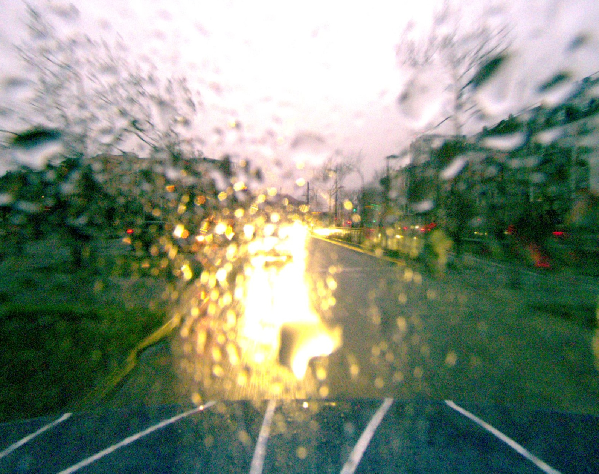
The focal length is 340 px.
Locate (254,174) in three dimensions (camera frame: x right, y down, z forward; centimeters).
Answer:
(-662, -870, 4748)

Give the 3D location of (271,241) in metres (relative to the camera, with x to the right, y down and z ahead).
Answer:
(-1.26, 0.19, 14.45)

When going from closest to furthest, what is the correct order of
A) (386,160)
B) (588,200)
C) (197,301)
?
1. (197,301)
2. (386,160)
3. (588,200)

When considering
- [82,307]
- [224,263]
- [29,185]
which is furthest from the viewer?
[29,185]

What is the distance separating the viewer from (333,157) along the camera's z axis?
1382 inches

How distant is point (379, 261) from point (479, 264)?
11.5 ft

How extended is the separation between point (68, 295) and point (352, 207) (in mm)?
70134

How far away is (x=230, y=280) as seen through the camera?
34.1ft

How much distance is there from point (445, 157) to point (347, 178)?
53728 millimetres

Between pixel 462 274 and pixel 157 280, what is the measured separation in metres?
9.02

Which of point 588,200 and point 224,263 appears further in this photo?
point 588,200

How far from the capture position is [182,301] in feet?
24.4

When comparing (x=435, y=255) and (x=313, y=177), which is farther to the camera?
(x=313, y=177)

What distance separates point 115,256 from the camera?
14.9 m

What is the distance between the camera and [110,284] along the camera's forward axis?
9.03 meters

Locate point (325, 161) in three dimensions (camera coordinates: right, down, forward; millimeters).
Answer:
(2416, -7660, 34651)

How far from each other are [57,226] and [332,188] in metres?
25.2

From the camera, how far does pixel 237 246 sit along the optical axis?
2310cm

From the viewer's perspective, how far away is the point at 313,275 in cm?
1124

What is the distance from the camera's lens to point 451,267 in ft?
38.1

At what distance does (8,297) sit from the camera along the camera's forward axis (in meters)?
6.91

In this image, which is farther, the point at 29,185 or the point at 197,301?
the point at 29,185

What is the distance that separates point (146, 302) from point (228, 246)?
15.3 metres
